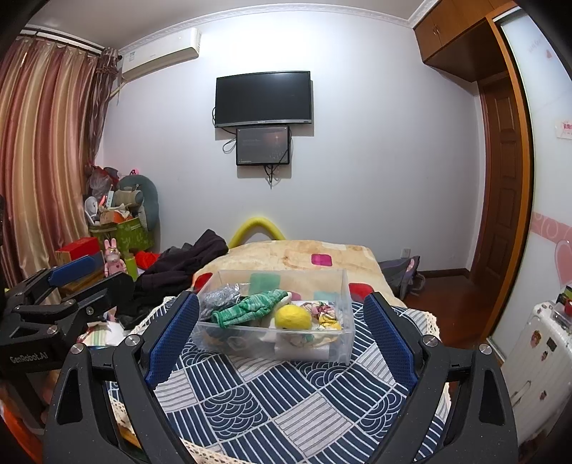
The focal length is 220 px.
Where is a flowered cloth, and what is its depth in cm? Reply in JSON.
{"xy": [323, 310], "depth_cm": 31.8}
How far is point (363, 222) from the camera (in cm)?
168.1
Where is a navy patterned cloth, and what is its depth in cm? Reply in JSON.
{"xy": [286, 403], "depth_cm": 22.6}
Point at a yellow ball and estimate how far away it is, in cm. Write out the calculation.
Position in the image: (293, 316)
Edges: (274, 317), (311, 317)
Apparent span = 311 - 274 = 37 px
Real span ~ 4.9 cm
Distance from the camera = focal length * real span / apparent span = 220 * 4.9 / 37 = 29.1 cm
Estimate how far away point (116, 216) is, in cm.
132.3
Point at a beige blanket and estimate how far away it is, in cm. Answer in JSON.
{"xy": [286, 257], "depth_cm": 89.7}
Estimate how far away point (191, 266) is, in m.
0.904
